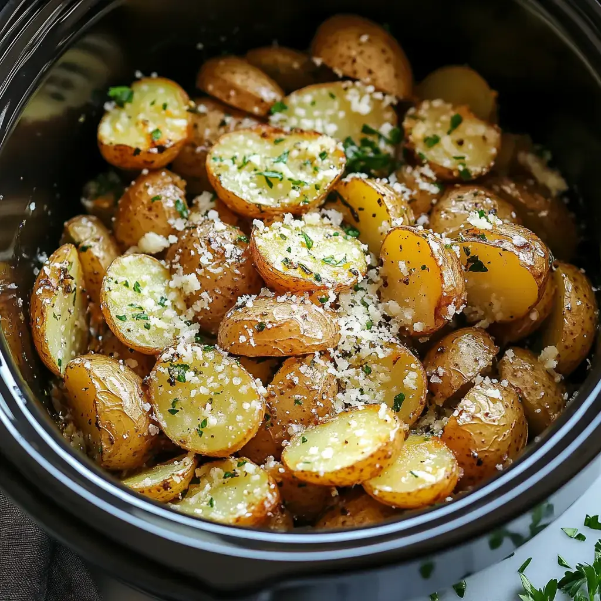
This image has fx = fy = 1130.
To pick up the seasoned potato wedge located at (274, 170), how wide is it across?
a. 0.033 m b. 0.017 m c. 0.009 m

a

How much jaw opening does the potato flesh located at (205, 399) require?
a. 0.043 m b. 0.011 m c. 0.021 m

a

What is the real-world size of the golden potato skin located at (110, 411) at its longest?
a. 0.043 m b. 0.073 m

a

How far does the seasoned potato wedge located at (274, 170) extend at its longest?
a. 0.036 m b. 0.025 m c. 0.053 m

c

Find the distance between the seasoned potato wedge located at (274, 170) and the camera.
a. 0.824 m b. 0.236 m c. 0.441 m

c

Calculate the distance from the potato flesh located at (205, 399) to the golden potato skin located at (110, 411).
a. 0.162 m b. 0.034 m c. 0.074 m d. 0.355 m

b

